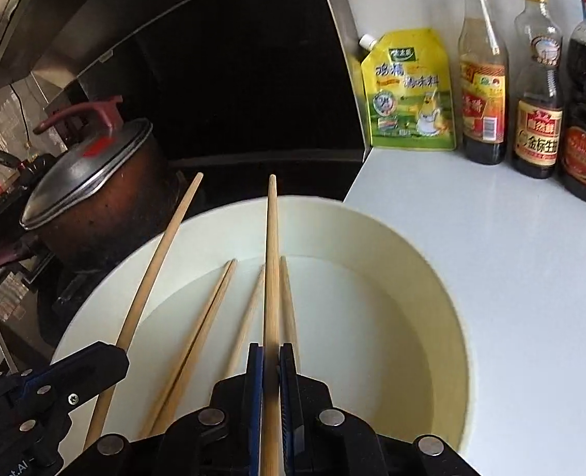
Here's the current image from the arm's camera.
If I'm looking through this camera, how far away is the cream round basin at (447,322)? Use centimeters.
The depth is 15.1 cm.
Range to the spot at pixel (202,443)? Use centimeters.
Maybe 6.2 cm.
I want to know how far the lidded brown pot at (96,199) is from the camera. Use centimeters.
Depth: 25.6 cm.
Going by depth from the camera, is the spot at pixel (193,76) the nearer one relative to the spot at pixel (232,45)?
no
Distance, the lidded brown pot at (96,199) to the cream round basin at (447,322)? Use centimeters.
My estimate is 29.7 cm.
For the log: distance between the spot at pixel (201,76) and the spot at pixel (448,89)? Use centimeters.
About 36.8 cm apart.
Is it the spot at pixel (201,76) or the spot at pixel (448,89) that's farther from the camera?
The spot at pixel (201,76), I'd say.
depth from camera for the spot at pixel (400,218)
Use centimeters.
The camera is 32.7 cm from the spot at pixel (400,218).
